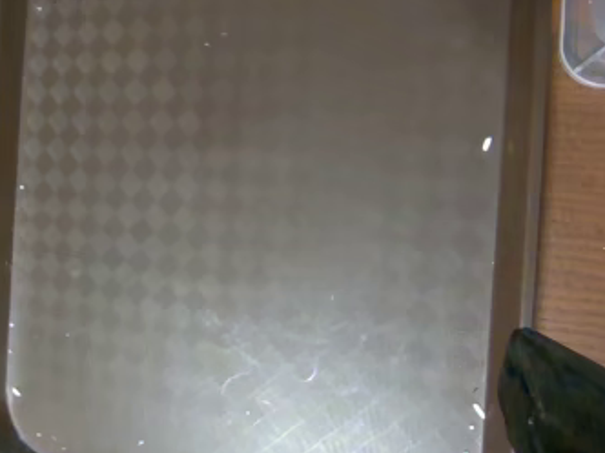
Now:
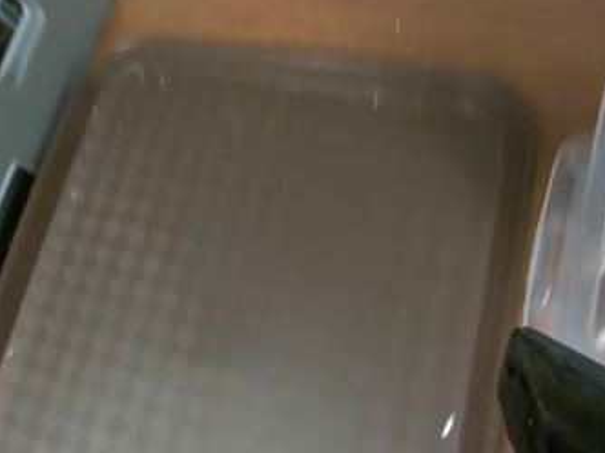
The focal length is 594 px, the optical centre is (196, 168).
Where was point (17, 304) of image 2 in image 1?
[14, 139]
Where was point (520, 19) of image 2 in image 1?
out of view
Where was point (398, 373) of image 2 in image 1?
[424, 102]
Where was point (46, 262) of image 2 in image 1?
[31, 89]
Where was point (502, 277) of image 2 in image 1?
out of view
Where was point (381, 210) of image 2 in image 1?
out of view
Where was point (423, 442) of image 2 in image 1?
[462, 166]
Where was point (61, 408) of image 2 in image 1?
[84, 226]
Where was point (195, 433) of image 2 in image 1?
[222, 216]
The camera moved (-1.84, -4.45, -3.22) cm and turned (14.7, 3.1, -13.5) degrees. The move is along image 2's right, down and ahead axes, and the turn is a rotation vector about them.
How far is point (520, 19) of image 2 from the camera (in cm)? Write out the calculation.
Same point in image 1: out of view, so can't triangulate
Estimated depth ~ 35.5 cm
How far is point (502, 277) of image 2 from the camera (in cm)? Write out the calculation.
Same point in image 1: out of view, so can't triangulate
Estimated depth ~ 30.9 cm
